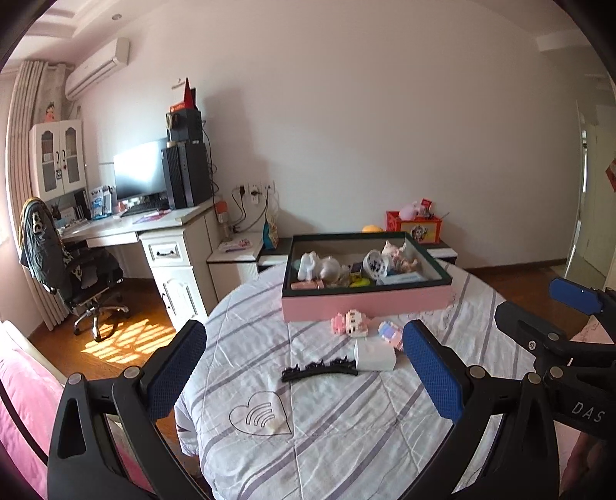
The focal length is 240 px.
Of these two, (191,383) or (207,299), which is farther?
(207,299)

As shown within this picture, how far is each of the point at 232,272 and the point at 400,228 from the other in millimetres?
1013

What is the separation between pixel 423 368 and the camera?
8.1 centimetres

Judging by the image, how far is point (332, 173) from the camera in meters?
1.43

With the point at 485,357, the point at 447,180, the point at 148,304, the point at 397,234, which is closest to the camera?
the point at 485,357

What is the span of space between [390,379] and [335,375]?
68mm

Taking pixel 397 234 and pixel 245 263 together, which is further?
pixel 245 263

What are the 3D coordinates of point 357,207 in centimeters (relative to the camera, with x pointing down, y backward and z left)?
(-30.1, -150.1, -35.7)

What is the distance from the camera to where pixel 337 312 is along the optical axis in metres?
0.35

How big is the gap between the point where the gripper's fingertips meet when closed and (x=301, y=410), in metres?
0.16

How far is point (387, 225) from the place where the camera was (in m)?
1.49

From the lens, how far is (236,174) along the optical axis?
56.77 inches

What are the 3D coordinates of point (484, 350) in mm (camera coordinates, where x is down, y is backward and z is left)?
(139, -242, -260)

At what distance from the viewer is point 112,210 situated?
1515 mm

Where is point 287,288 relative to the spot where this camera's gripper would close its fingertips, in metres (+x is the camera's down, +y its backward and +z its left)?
(0.020, -0.235, 0.023)

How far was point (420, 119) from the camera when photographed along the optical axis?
1.25 meters

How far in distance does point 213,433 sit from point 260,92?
63.33 inches

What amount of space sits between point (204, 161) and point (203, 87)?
566 millimetres

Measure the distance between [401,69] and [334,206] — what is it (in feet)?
3.61

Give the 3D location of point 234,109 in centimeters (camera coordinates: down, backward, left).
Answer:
(-92.6, -127.5, 43.4)

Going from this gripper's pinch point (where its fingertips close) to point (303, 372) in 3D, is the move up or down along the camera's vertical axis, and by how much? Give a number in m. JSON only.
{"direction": "down", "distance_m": 0.109}

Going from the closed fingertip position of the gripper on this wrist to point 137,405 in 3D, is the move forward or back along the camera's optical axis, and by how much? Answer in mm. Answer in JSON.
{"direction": "back", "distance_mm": 84}

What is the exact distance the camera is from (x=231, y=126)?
1321 millimetres

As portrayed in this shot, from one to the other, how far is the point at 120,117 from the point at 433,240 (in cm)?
252.5

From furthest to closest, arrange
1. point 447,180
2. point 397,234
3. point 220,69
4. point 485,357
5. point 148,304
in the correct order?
point 148,304
point 447,180
point 220,69
point 397,234
point 485,357

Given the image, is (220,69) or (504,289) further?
(504,289)

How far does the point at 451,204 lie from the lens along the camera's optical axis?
4.780 ft
